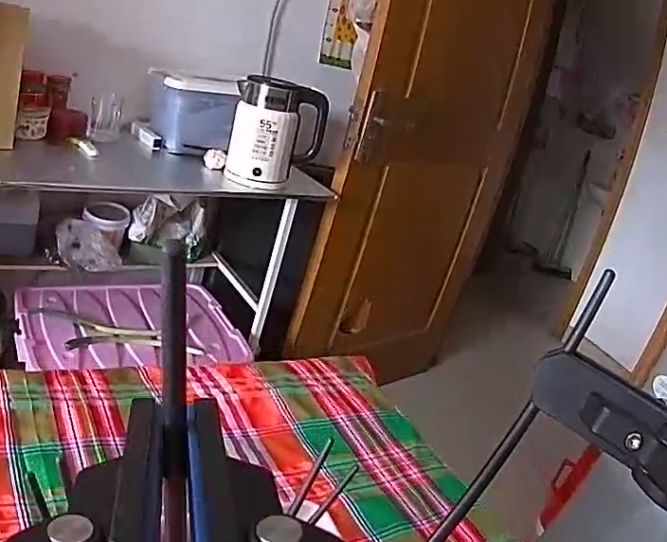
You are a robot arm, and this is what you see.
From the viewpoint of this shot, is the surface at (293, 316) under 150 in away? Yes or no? yes
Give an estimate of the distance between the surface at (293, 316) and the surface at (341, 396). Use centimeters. Around 90.5 cm.
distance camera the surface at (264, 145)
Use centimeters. Close to 124.8 cm.
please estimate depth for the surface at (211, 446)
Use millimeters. Somewhere near 99 mm.
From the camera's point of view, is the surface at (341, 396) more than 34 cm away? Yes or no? yes
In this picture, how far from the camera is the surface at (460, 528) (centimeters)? Looks like 54.5 cm.
